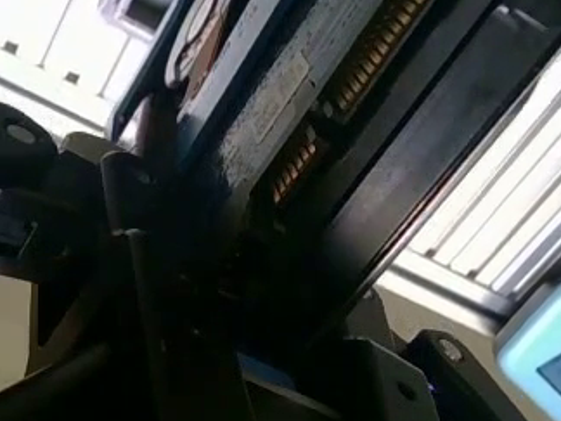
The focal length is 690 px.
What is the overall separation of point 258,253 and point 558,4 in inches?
2.20

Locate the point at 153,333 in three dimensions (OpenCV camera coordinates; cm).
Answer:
(-1.5, 1.5, 8.2)

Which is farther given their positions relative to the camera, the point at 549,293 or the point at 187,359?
the point at 549,293

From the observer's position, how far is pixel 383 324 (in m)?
0.128

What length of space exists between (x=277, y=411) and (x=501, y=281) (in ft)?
1.503

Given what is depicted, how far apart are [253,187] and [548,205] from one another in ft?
1.392

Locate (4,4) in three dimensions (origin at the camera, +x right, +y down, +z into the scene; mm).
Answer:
(-159, -119, 376)

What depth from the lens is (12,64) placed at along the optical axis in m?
0.394

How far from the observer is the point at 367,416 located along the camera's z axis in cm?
9.5

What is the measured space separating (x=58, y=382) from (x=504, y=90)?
0.230 feet

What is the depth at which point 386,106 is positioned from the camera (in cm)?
10.3

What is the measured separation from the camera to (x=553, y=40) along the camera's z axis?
95mm

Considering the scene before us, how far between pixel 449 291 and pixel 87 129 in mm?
285

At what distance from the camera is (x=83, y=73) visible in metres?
0.404

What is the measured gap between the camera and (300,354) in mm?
116

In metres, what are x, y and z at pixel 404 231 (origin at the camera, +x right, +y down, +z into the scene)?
(0.018, 0.003, 0.107)

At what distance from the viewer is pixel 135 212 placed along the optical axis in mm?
112

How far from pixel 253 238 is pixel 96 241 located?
0.026 metres

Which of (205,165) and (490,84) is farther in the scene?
(205,165)

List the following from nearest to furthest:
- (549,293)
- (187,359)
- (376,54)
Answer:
(187,359) < (376,54) < (549,293)

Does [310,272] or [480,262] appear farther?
[480,262]

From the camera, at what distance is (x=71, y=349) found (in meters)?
0.097

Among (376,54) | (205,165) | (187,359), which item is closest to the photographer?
(187,359)
